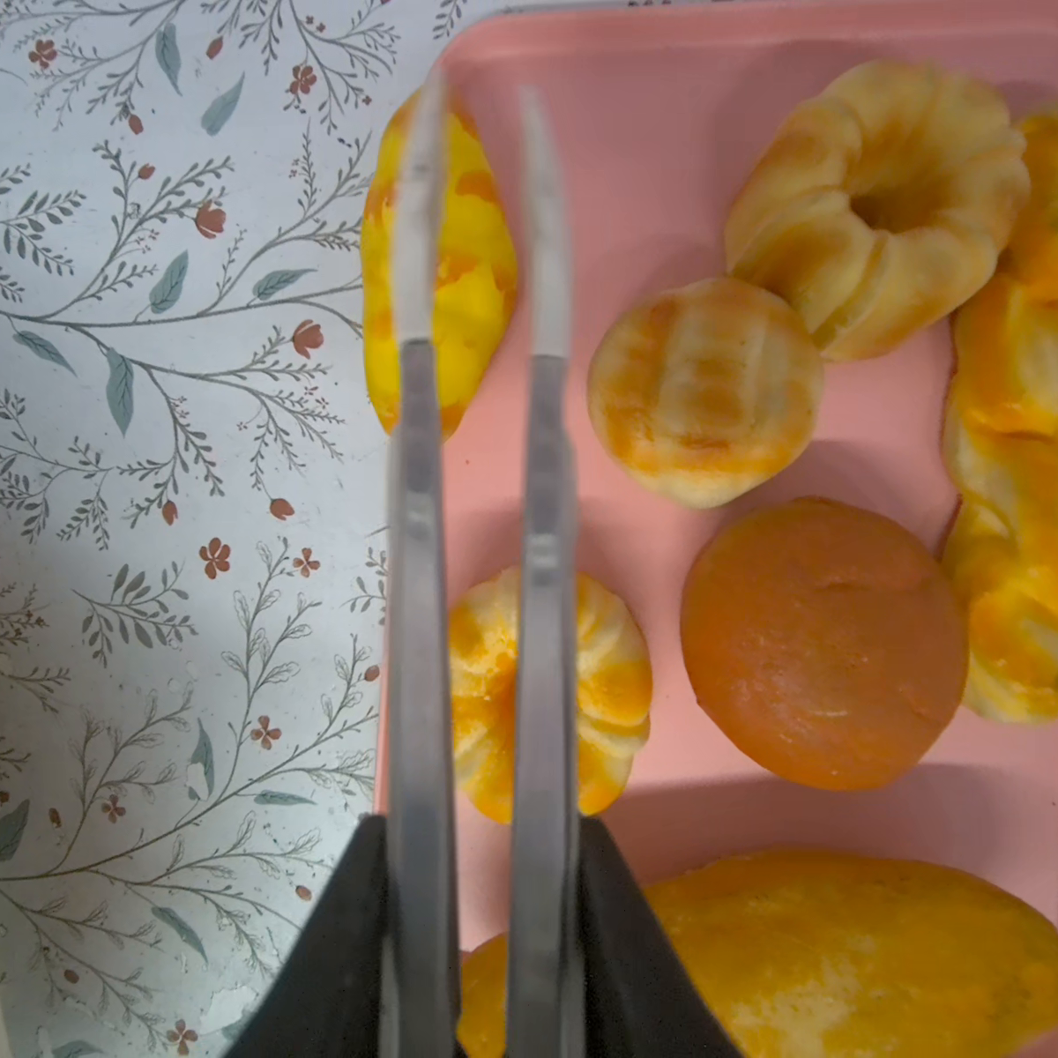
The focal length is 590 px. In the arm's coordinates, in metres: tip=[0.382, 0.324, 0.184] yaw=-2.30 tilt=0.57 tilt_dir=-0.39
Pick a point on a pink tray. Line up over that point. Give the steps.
Pink tray: at (651, 111)
Where the gripper would land: (479, 853)
Error right in the picture ≈ 0.043 m
Error up in the picture ≈ 0.216 m
Picture right, in the arm's axes = (cos(yaw), sin(yaw)) = (cos(-2.30), sin(-2.30)) = (-0.666, -0.746)
Picture up, in the arm's axes = (-sin(yaw), cos(yaw)) = (0.746, -0.666)
Move = error right × picture right + error up × picture up = 0.043 × (-0.666, -0.746) + 0.216 × (0.746, -0.666) = (0.132, -0.176) m
Goal = tip + move = (0.382, 0.324) + (0.132, -0.176) = (0.514, 0.148) m
Length of the move = √(0.132² + (-0.176)²) = 0.220 m
Lined up already (within 0.02 m)? 0.220 ≥ 0.02, so no
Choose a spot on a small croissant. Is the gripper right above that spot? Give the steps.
Small croissant: at (470, 274)
Where the gripper would land: (479, 853)
Error right in the picture ≈ -0.025 m
Error up in the picture ≈ 0.141 m
Picture right, in the arm's axes = (cos(yaw), sin(yaw)) = (cos(-2.30), sin(-2.30)) = (-0.666, -0.746)
Picture up, in the arm's axes = (-sin(yaw), cos(yaw)) = (0.746, -0.666)
Move = error right × picture right + error up × picture up = -0.025 × (-0.666, -0.746) + 0.141 × (0.746, -0.666) = (0.122, -0.075) m
Goal = tip + move = (0.382, 0.324) + (0.122, -0.075) = (0.504, 0.249) m
Length of the move = √(0.122² + (-0.075)²) = 0.143 m
Lined up (within 0.02 m)? 0.143 ≥ 0.02, so no
